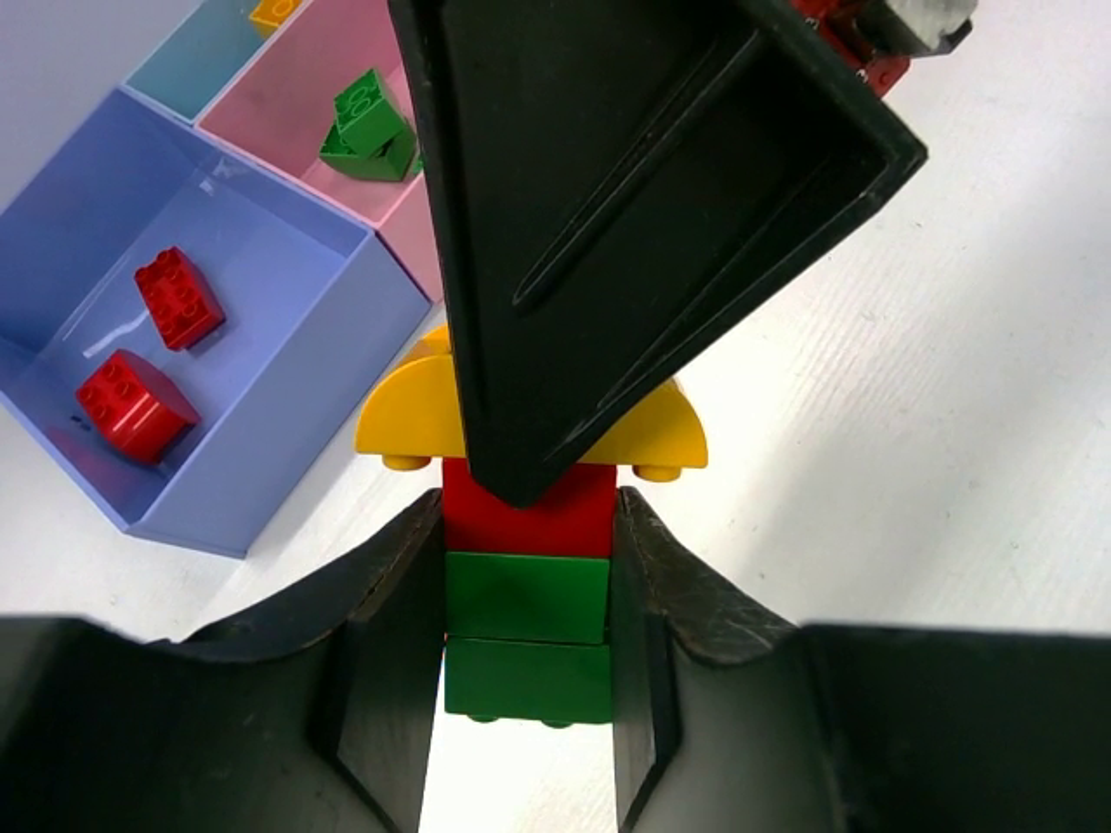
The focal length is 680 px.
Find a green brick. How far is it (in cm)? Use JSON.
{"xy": [368, 127], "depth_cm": 35.8}
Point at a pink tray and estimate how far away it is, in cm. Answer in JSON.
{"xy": [332, 70], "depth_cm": 40.1}
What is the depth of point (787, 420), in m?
0.300
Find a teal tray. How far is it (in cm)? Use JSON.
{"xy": [183, 61], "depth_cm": 40.4}
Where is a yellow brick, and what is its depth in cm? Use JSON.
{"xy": [401, 424], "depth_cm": 11.9}
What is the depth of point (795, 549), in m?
0.280
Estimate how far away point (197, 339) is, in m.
0.387
